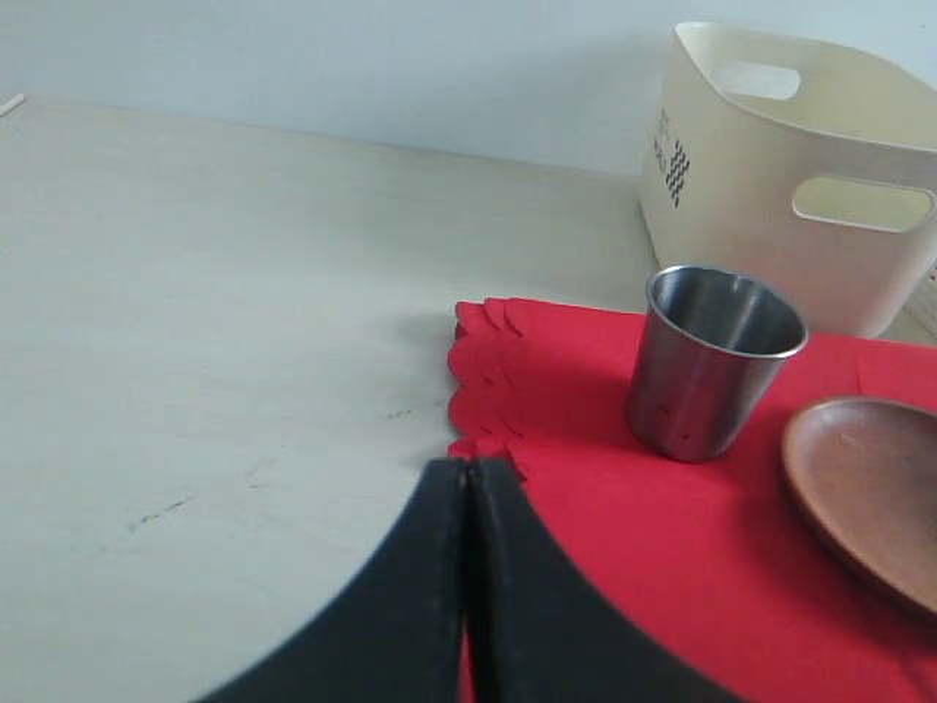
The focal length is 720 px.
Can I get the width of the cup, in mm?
62 millimeters
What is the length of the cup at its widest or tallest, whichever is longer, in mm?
95 millimeters
